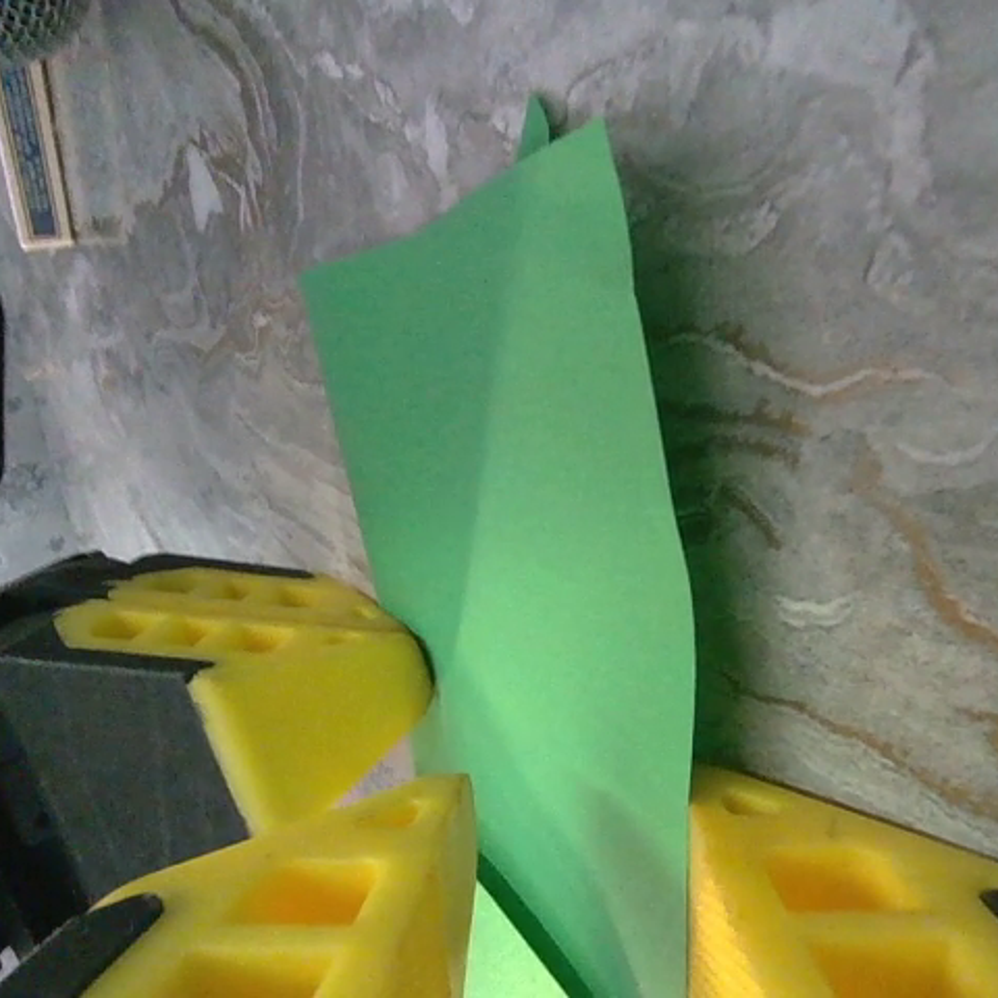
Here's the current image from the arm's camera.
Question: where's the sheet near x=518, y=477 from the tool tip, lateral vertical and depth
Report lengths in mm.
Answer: Travel 6 millimetres to the left, 30 millimetres up and 26 millimetres forward.

